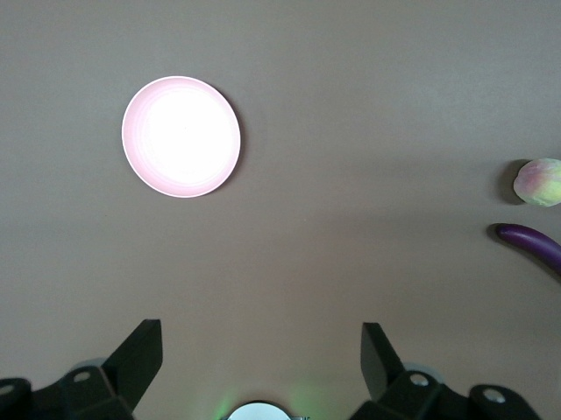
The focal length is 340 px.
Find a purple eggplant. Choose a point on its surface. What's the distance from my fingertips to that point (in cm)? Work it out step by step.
Where the fingertips would meet: at (261, 341), depth ≈ 16.4 cm
Purple eggplant: at (524, 238), depth ≈ 58.8 cm
Forward = object depth - fingertip depth = 58.8 - 16.4 = 42.4 cm
Right of the fingertips ≈ 43.2 cm
Down from the fingertips ≈ -1.9 cm
Straight-line distance = √(forward² + right² + down²) = √(42.4² + 43.2² + (-1.9)²) = 60.6 cm
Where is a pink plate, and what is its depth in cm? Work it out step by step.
Pixel: (180, 124)
Edges: (181, 76), (181, 197)
Size in pixels = 197 - 76 = 121 px
Physical size ≈ 19.9 cm
Depth = focal length · physical size / size in pixels = 340 · 19.9 / 121 = 55.9 cm
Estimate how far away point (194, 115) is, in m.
0.572
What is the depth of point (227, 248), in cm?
63.7
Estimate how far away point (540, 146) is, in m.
0.582
